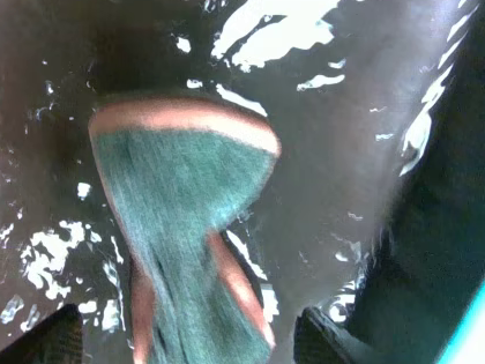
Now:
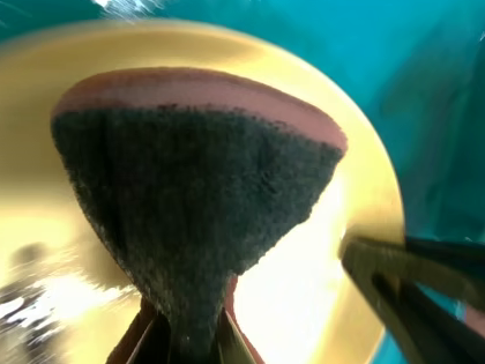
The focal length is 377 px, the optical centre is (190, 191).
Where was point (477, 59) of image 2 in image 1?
out of view
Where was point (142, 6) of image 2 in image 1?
out of view
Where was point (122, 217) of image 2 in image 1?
moved
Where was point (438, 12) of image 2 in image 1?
out of view
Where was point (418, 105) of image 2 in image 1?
out of view
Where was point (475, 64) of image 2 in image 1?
out of view
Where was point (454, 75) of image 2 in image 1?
out of view
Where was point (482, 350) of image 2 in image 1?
out of view
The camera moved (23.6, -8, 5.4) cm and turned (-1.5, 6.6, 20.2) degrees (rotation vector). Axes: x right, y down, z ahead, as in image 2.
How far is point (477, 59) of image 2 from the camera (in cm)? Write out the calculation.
Match in image 1: out of view, so can't triangulate
Estimated depth ≈ 14.4 cm
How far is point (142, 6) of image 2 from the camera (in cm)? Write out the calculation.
Match in image 1: out of view, so can't triangulate
Estimated depth ≈ 10.6 cm
